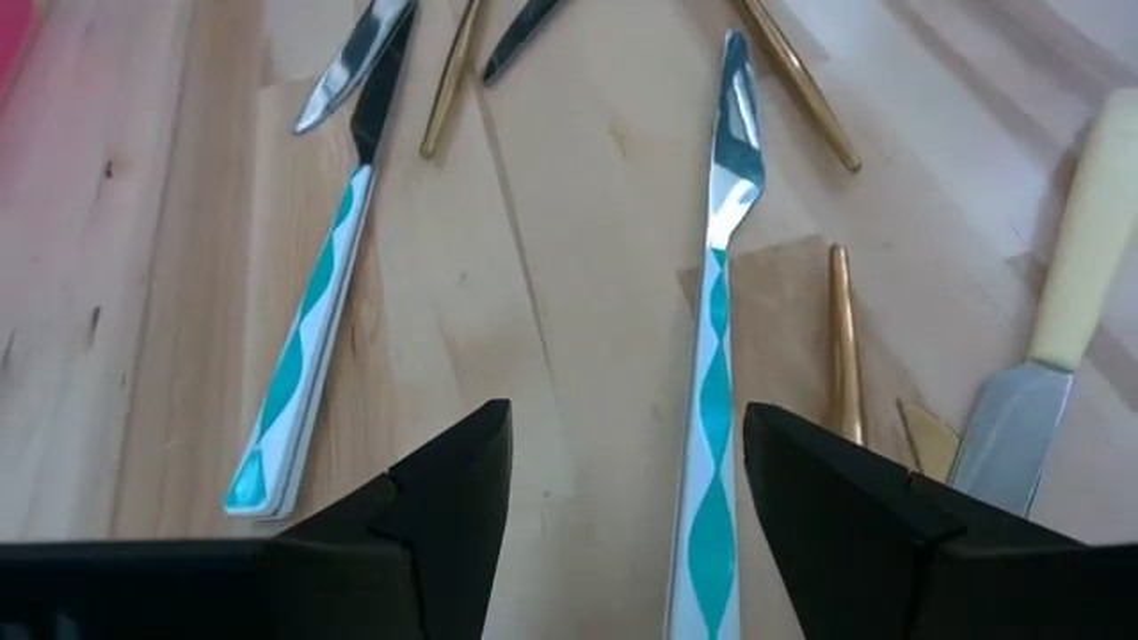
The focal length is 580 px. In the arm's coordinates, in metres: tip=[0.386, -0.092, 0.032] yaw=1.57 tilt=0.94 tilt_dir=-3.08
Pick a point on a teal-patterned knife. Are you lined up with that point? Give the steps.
Teal-patterned knife: pixel (713, 409)
Where the gripper would land if it went straight down: (630, 484)
Offset right in the picture: about 0.022 m
Offset up in the picture: about 0.017 m
Picture right, in the arm's axes = (cos(yaw), sin(yaw)) = (cos(1.57), sin(1.57)) = (0.001, 1.000)
Picture up, in the arm's axes = (-sin(yaw), cos(yaw)) = (-1.000, 0.001)
Move = offset right * picture right + offset up * picture up = 0.022 * (0.001, 1.000) + 0.017 * (-1.000, 0.001) = (-0.017, 0.022) m
Target = tip + move = (0.386, -0.092) + (-0.017, 0.022) = (0.369, -0.070) m
Length of the move = sqrt((-0.017)^2 + 0.022^2) = 0.028 m
Lined up (within 0.02 m)? 0.028 >= 0.02, so no
